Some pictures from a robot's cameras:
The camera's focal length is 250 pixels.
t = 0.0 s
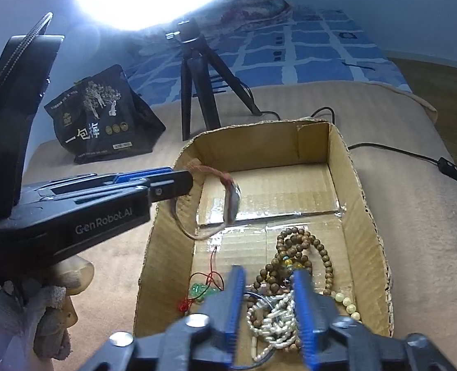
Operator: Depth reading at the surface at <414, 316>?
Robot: Approximately 151 mm.
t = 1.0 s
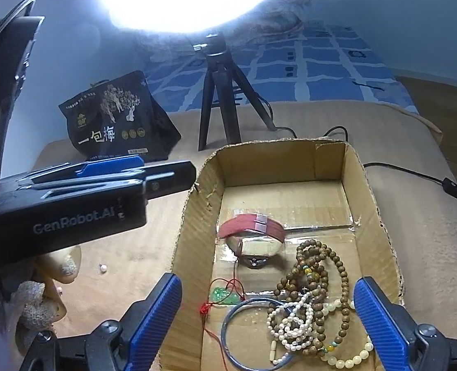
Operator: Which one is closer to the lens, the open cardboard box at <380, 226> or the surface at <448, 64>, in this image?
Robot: The open cardboard box at <380, 226>.
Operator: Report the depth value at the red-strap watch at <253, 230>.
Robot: Approximately 217 mm.
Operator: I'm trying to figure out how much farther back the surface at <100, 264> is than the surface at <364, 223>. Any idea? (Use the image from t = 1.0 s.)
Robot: Approximately 85 mm.
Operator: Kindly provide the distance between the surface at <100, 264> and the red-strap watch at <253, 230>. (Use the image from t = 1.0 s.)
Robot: Approximately 231 mm.
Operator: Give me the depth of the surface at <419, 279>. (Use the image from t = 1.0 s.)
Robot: Approximately 189 mm.
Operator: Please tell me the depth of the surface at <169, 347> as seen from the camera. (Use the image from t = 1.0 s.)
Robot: Approximately 160 mm.
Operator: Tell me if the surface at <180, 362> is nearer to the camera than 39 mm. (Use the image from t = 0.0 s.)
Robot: No.
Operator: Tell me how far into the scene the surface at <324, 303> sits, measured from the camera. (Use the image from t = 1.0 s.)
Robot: Approximately 198 mm.
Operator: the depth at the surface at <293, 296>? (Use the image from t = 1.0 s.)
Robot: Approximately 203 mm.
